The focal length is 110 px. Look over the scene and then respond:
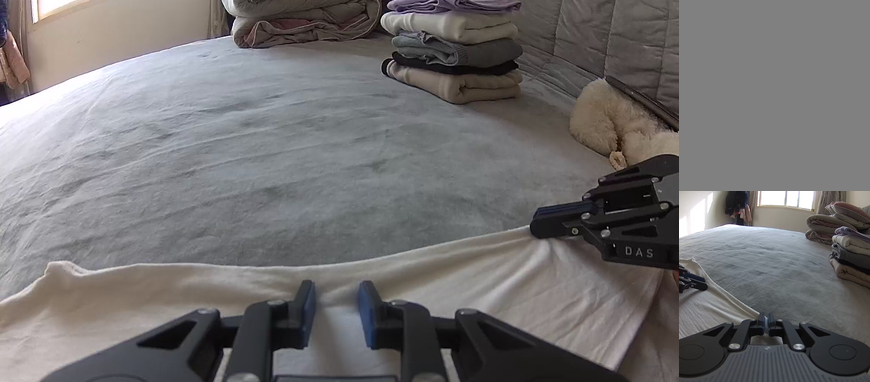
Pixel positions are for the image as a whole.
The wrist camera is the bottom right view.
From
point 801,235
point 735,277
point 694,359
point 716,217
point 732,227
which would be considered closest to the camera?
point 694,359

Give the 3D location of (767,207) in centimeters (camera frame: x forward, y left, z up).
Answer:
(218.1, 12.6, 194.3)

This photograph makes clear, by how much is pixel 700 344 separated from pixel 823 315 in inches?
7.46

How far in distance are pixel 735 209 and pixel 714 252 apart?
2392mm

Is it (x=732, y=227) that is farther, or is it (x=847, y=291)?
(x=732, y=227)

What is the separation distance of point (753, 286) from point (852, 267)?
1.041 feet

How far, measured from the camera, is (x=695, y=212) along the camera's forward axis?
134.0 cm

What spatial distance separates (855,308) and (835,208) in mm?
959

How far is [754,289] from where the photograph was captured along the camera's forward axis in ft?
0.730

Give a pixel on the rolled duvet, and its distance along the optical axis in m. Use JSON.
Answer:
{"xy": [820, 226], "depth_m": 0.801}

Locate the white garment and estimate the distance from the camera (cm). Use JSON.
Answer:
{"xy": [697, 306], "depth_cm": 15.7}

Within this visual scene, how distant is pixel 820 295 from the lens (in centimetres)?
23.1

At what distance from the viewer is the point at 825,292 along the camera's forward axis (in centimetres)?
24.1

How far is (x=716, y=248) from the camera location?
0.463 metres

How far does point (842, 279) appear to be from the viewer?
0.319 meters

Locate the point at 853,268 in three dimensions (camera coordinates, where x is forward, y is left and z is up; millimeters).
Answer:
(290, -266, 62)

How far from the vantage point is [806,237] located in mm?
944

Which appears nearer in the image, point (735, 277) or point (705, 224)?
point (735, 277)

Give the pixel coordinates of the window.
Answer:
[786, 198]

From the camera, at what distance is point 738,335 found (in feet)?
0.215
